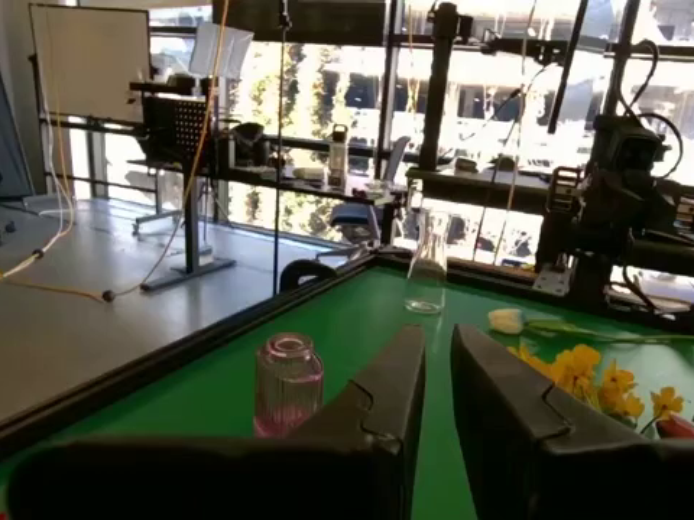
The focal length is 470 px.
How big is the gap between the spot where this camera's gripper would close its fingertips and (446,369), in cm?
40.7

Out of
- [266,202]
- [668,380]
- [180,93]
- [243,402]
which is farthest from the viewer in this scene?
[266,202]

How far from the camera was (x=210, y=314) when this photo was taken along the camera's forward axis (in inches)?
102.78

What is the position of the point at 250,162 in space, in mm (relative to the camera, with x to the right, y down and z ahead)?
(-504, -518, 2560)

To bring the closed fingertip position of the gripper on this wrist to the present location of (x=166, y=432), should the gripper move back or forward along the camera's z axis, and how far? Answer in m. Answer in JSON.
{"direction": "forward", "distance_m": 0.268}

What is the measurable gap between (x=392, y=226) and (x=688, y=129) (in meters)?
2.14

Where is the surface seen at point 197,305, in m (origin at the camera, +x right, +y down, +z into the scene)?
(-0.827, 0.256, 2.706)

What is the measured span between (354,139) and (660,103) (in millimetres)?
2083

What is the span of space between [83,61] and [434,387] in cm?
398.3

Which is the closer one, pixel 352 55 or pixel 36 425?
pixel 36 425

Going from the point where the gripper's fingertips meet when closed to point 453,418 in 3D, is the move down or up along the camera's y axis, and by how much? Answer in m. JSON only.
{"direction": "down", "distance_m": 0.121}

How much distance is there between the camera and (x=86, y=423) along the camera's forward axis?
1.247 feet

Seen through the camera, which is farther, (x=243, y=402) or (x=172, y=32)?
(x=172, y=32)

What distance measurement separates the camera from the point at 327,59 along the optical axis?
138.13 inches

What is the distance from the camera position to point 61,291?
9.121 ft

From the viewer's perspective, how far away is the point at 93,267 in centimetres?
316.7

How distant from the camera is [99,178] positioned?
4447 mm

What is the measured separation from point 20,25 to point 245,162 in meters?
2.79

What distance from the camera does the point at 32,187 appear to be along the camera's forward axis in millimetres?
4356

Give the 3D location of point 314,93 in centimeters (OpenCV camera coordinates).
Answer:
(-23.9, -126.7, 360.6)

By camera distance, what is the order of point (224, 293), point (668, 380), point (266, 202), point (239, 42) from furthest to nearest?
point (266, 202)
point (239, 42)
point (224, 293)
point (668, 380)

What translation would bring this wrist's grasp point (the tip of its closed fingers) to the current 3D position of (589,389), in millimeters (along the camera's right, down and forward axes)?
(197, 97, 292)

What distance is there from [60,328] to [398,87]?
8.252 feet

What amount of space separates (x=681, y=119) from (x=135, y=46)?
365.4cm

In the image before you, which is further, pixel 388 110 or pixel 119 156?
pixel 119 156

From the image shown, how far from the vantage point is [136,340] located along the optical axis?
2.28 m

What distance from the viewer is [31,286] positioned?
9.188 feet
